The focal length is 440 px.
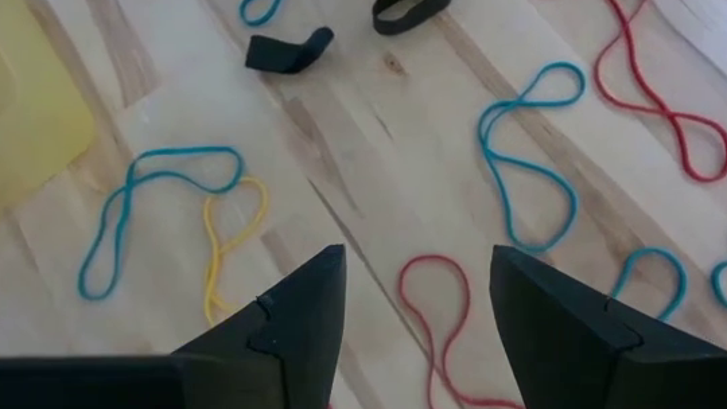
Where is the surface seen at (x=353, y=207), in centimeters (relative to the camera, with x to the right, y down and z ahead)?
(-0.6, 0.2, 26.0)

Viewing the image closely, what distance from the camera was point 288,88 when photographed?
283mm

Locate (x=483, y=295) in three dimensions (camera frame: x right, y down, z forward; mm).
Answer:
(66, 50, 239)

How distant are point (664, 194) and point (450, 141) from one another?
121 mm

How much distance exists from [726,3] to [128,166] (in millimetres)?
383

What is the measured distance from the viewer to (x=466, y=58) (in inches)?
10.48

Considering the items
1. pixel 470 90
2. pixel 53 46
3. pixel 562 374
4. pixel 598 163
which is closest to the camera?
pixel 562 374

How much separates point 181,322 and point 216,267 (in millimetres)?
38

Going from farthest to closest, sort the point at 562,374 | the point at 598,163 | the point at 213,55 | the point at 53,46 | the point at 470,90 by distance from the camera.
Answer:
the point at 53,46
the point at 213,55
the point at 470,90
the point at 598,163
the point at 562,374

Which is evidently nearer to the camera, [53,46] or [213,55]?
[213,55]

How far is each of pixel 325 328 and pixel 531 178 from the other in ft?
0.642

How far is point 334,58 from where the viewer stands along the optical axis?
28.1cm

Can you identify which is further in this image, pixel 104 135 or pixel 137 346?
pixel 104 135

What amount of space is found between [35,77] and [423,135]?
0.921 ft

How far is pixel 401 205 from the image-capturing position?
0.256m

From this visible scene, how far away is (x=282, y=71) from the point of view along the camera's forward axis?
0.278m

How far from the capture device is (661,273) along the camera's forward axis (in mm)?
225

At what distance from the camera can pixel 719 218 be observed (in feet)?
0.737

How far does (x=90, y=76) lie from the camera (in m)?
0.311

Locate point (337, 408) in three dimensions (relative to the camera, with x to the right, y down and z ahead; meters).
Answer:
(-0.014, 0.111, 0.241)

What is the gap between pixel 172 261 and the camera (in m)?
0.274

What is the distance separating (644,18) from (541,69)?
69 mm

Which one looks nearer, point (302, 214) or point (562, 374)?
point (562, 374)
